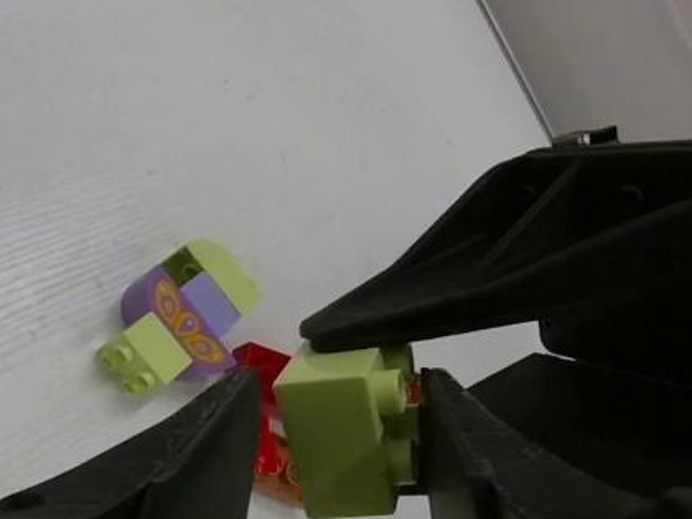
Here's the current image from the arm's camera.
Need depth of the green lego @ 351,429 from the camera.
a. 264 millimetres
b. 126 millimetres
b
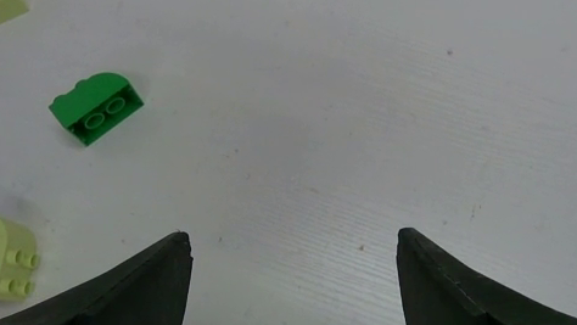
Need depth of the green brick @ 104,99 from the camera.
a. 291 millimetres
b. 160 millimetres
a
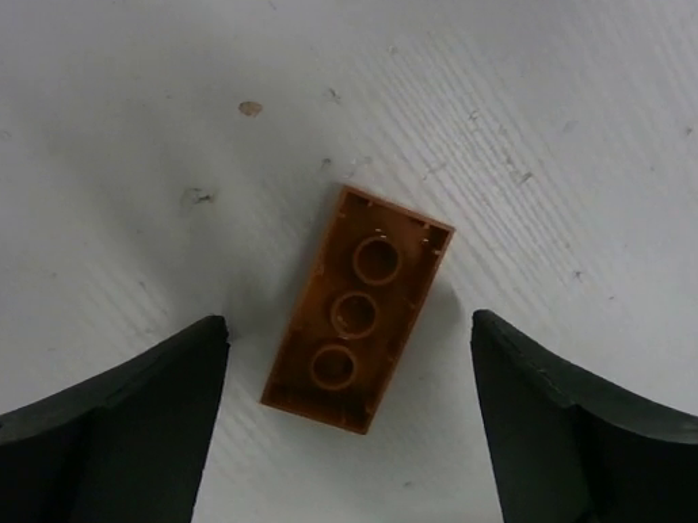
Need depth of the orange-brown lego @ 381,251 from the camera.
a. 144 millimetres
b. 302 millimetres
a
